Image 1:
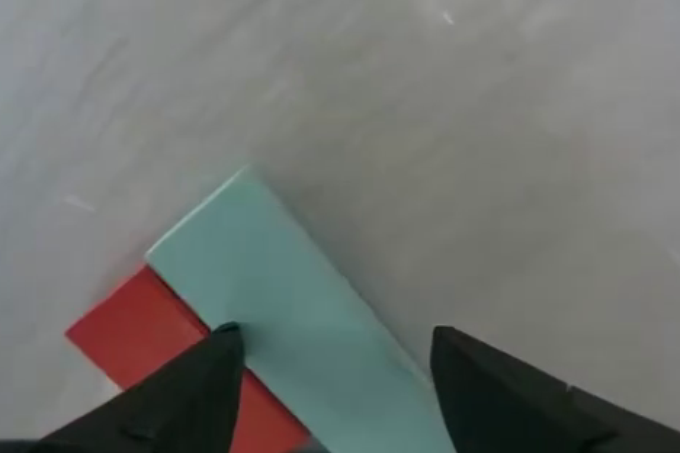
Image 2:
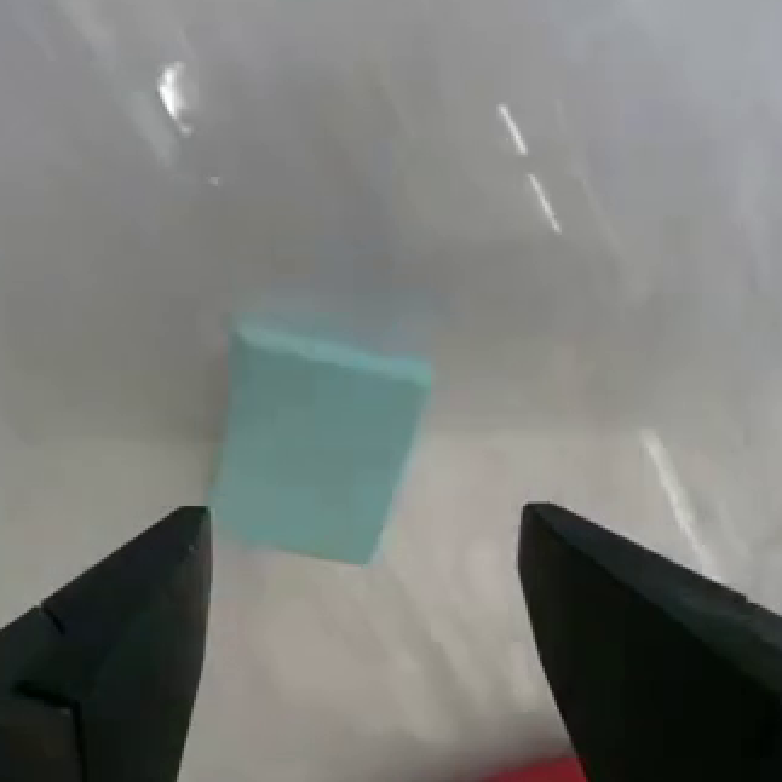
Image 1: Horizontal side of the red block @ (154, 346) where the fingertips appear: right
